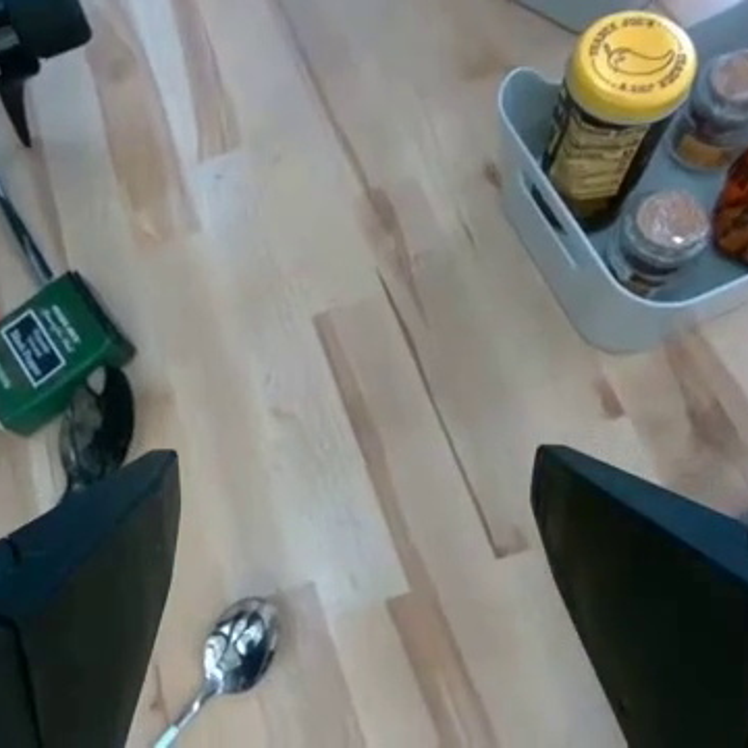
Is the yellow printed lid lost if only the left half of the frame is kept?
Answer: yes
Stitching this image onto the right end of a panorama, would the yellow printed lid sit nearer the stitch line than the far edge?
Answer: no
